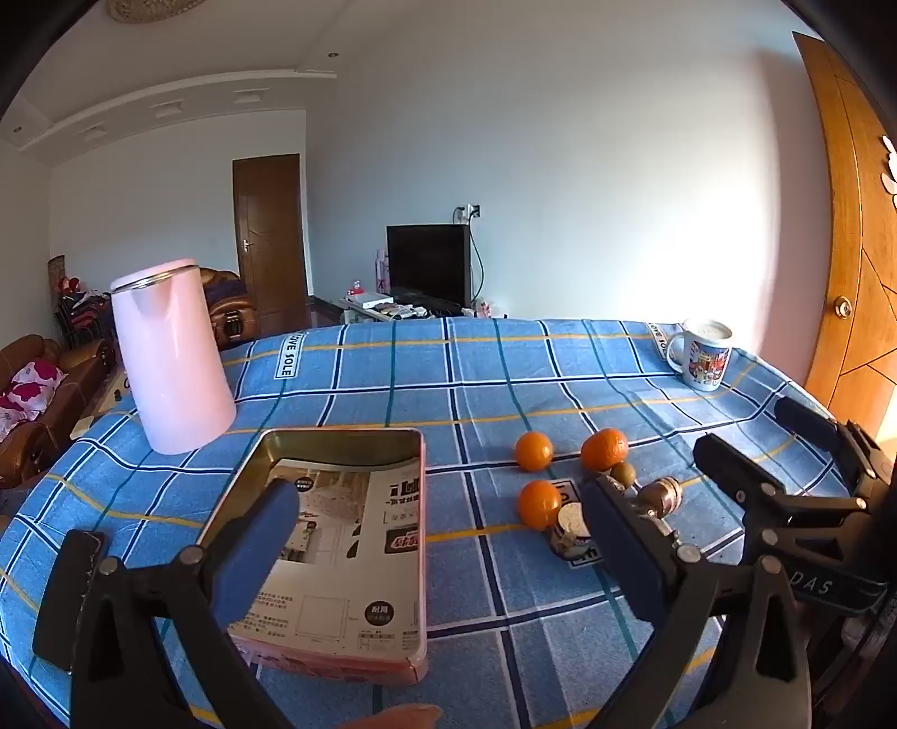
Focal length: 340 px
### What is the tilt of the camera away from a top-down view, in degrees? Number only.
66

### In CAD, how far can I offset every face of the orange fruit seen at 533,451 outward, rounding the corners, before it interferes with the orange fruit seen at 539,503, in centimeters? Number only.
4.3

